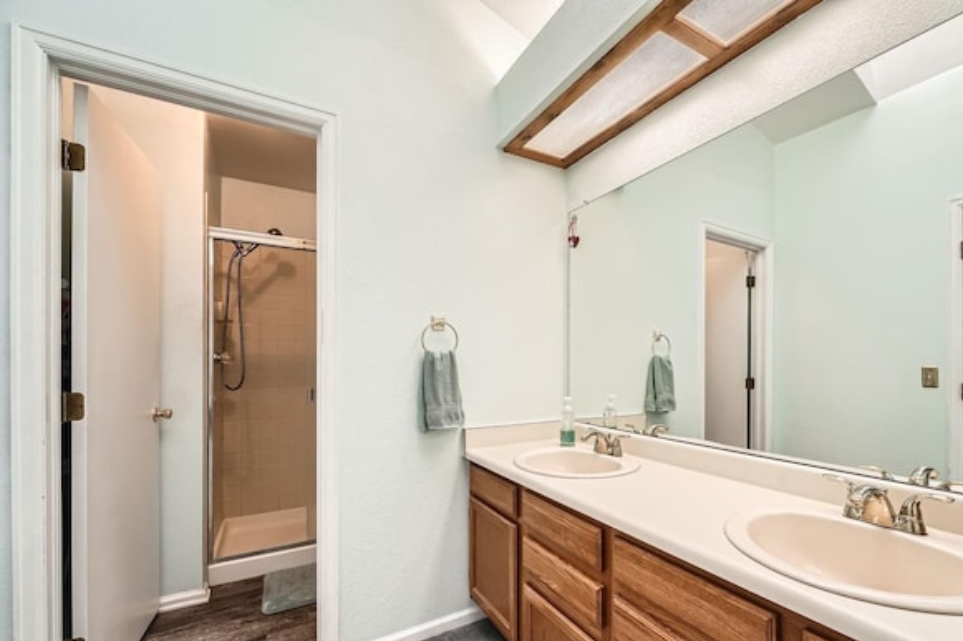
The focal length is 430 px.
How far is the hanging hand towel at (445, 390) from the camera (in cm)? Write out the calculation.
Endpoints: (438, 351), (444, 430)
True span ~ 32.3 cm
Span in the image = sqrt((444 - 438)**2 + (430 - 351)**2) = 79 px
Depth = focal length * true span / span in the image = 430 * 32.3 / 79 = 175.8 cm
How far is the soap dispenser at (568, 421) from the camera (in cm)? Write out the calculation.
Endpoints: (567, 396), (567, 446)
True span ~ 22.3 cm
Span in the image = 446 - 396 = 50 px
Depth = focal length * true span / span in the image = 430 * 22.3 / 50 = 191.8 cm
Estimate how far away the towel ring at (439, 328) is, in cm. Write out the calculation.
Endpoints: (419, 337), (459, 337)
True span ~ 16.6 cm
Span in the image = 459 - 419 = 40 px
Depth = focal length * true span / span in the image = 430 * 16.6 / 40 = 178.5 cm
